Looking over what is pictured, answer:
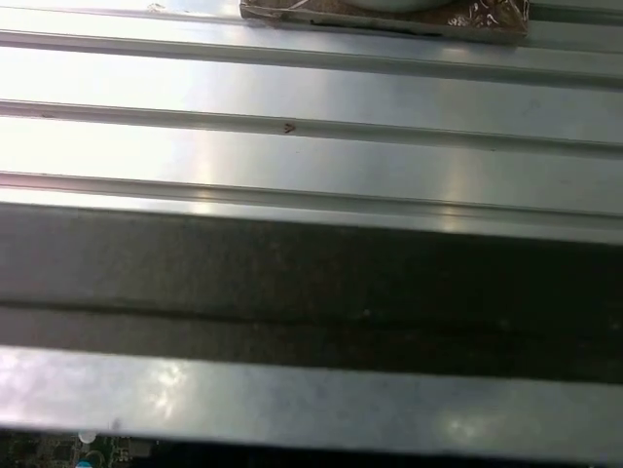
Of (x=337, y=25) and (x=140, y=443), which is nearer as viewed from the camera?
(x=140, y=443)

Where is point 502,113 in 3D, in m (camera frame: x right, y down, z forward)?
(0.109, -0.070, 0.216)

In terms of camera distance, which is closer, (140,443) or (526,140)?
(140,443)

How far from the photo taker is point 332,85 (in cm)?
21.6

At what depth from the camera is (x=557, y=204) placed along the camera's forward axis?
0.210 m

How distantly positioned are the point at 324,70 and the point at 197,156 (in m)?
0.086

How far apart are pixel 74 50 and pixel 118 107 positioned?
0.048 metres

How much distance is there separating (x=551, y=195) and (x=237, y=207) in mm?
173

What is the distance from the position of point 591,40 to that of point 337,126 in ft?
0.518

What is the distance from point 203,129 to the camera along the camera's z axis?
0.699 ft

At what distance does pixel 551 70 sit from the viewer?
21.9cm

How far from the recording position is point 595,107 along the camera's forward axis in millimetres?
218

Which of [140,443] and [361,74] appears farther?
[361,74]

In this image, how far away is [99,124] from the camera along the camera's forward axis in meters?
0.210

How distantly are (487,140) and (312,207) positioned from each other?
10.5 cm

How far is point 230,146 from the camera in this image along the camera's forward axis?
0.210 metres

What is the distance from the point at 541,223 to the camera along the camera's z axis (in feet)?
0.695

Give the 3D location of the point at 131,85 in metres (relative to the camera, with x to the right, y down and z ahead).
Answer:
(-0.098, -0.085, 0.212)

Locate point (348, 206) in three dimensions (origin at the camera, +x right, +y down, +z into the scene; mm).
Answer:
(21, -17, 211)

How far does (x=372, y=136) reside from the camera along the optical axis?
216 mm

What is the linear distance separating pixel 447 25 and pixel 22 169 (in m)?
0.242
